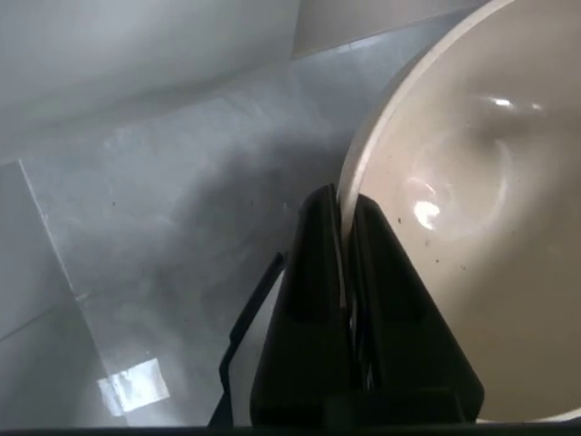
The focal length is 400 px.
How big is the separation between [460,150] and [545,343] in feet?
0.266

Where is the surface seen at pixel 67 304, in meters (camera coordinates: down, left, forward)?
(0.139, 0.360, 0.649)

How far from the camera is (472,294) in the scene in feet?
0.534

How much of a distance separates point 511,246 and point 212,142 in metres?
0.540

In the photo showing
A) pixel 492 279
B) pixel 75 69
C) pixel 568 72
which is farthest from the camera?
pixel 75 69

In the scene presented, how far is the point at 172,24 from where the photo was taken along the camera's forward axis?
0.835 feet

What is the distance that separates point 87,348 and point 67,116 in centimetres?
43.6

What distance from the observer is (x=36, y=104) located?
321 mm

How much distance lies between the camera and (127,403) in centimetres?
71.7

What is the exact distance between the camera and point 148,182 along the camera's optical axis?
2.105 ft

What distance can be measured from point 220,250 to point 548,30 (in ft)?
1.924

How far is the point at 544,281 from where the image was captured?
0.515 feet

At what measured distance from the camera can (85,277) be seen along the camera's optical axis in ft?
2.150

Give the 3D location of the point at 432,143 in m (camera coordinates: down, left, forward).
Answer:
(-0.030, -0.057, 0.156)

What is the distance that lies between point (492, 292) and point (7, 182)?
664 millimetres

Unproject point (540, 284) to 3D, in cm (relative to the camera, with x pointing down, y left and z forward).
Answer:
(2.7, -10.3, 15.7)

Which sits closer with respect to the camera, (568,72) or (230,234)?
(568,72)

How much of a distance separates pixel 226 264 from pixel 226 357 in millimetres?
221

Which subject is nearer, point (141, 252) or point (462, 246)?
point (462, 246)

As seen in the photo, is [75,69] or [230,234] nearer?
[75,69]

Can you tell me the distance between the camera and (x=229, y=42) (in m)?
0.323

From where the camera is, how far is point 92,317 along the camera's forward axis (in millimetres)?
668

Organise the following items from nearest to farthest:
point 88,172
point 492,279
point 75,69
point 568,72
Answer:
1. point 568,72
2. point 492,279
3. point 75,69
4. point 88,172
